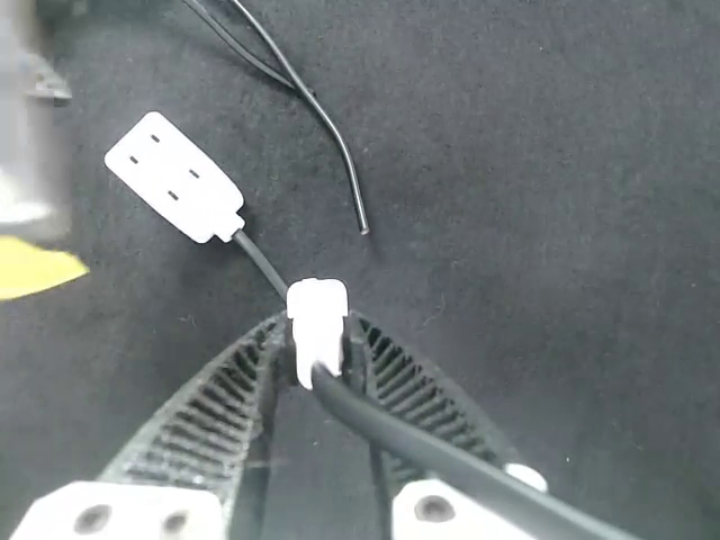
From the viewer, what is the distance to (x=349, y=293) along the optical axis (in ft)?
0.696

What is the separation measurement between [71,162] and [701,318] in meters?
0.273

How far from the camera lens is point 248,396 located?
0.100m

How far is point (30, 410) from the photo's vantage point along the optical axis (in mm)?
203

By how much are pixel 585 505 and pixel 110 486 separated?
0.606 feet

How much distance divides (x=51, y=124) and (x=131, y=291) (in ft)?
0.273

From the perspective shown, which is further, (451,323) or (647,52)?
(647,52)

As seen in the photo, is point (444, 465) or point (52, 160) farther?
point (52, 160)

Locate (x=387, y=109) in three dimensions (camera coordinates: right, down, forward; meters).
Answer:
(0.015, -0.068, 0.227)

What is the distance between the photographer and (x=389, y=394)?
0.340ft

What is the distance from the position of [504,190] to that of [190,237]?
135 millimetres

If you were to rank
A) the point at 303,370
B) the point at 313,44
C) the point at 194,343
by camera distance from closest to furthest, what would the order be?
the point at 303,370
the point at 194,343
the point at 313,44

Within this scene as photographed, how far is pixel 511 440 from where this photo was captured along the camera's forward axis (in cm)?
20.2

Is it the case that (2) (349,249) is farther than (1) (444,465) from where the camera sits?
Yes

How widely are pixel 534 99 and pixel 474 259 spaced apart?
78 millimetres

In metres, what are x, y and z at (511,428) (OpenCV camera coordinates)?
(0.063, 0.066, 0.203)

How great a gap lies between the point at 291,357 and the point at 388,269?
0.099 m

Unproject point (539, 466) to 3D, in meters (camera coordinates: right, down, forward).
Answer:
(0.073, 0.080, 0.200)

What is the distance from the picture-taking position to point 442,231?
217 millimetres

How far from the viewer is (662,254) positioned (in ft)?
0.709

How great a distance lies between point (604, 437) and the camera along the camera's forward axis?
7.98 inches

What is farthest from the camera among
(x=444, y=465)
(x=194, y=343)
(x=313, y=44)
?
(x=313, y=44)

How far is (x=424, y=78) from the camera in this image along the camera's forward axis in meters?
0.229
